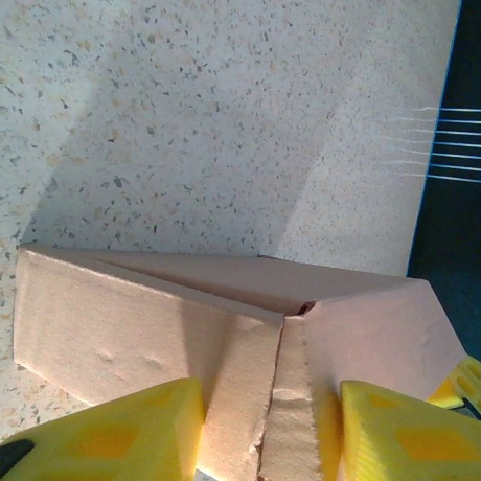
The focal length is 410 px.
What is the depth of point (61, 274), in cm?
12.3
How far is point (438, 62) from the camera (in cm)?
57.0
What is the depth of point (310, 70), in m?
0.27
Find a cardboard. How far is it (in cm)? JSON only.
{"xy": [272, 331], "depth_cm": 8.7}
